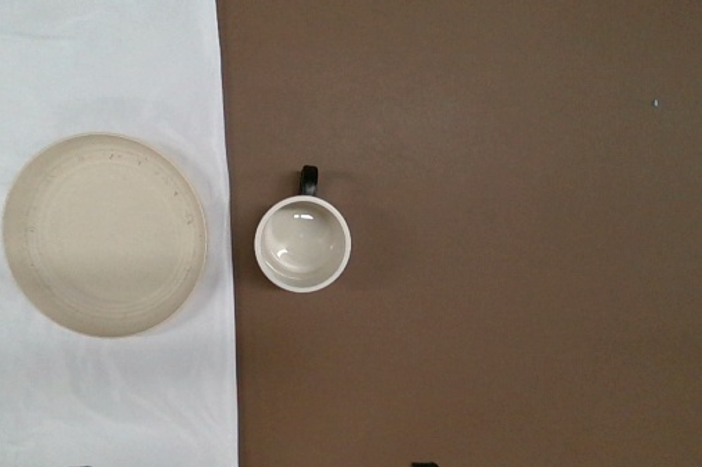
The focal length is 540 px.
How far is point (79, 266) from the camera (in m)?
0.613
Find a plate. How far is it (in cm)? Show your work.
Location: (104, 221)
Endpoints: (11, 189), (196, 281)
Apparent size = √((196 - 11)² + (281 - 189)²) = 207 px
Real size ≈ 22.7 cm
Depth = focal length × real size / apparent size = 540 × 22.7 / 207 = 59.2 cm
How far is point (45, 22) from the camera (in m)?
0.576
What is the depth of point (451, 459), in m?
0.659
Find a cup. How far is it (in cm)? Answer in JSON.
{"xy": [301, 241], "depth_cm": 61.4}
